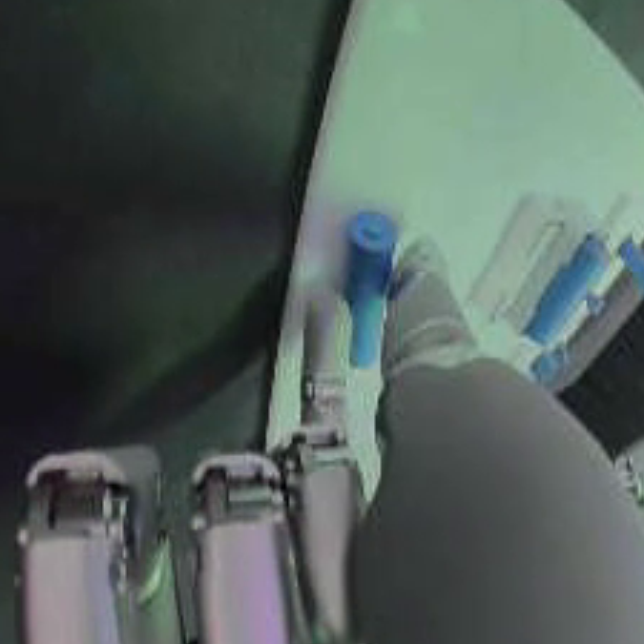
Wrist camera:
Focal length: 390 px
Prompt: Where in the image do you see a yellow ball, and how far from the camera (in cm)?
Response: No yellow ball visible.

